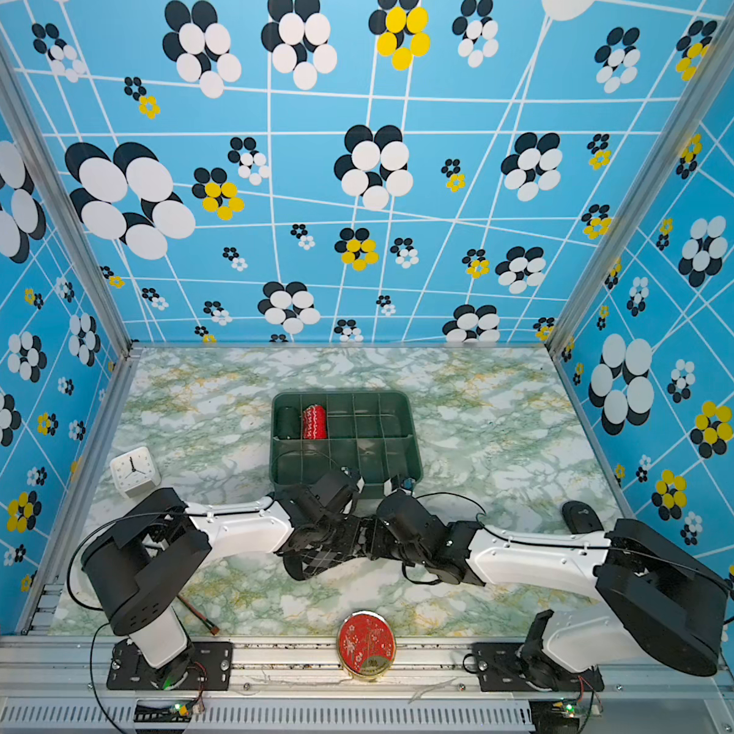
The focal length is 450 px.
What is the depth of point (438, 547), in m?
0.678
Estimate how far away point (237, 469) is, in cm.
99.4
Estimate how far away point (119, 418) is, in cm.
108.5
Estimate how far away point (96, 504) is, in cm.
94.7
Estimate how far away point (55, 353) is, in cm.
97.0
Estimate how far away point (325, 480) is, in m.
0.706
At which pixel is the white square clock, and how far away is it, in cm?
(135, 473), 95.3 cm
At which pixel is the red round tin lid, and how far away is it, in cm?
(367, 643), 74.7 cm
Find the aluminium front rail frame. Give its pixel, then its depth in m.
(79, 696), 0.720 m
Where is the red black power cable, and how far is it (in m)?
(215, 629), 0.789 m
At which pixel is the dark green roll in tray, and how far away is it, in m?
(288, 415), 1.022 m
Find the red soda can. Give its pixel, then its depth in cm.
(314, 420), 100.0 cm
